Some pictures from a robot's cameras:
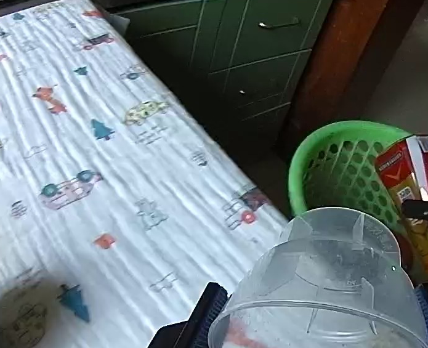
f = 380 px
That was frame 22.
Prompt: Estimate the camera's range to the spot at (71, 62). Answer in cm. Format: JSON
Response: {"value_cm": 39.8}

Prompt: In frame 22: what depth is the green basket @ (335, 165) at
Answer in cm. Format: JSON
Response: {"value_cm": 45.6}

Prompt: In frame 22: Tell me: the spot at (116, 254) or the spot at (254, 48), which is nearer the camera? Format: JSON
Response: {"value": "spot at (116, 254)"}

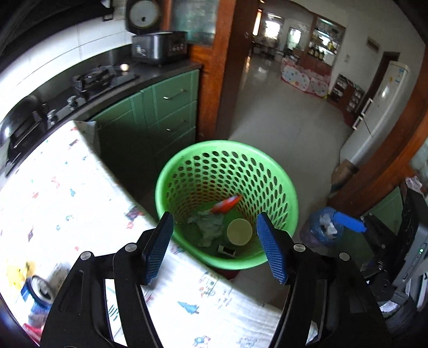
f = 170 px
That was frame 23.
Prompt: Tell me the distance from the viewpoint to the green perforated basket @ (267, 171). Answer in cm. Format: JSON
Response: {"value_cm": 37.2}

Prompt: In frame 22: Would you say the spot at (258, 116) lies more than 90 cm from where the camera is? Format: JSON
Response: {"value": true}

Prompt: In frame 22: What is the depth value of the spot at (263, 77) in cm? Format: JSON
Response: {"value_cm": 104.9}

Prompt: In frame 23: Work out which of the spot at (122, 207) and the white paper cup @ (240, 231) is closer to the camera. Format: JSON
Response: {"value": "spot at (122, 207)"}

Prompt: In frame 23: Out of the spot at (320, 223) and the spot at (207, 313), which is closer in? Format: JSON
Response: {"value": "spot at (207, 313)"}

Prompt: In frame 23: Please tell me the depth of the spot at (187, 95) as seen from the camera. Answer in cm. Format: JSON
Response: {"value_cm": 87.7}

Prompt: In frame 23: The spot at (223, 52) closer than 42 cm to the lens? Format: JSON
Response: {"value": false}

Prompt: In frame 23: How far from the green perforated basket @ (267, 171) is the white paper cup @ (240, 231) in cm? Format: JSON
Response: {"value_cm": 17.1}

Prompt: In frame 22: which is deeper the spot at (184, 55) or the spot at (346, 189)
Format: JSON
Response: {"value": "spot at (184, 55)"}

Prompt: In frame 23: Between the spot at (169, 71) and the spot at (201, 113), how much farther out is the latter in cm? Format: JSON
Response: {"value_cm": 42.1}

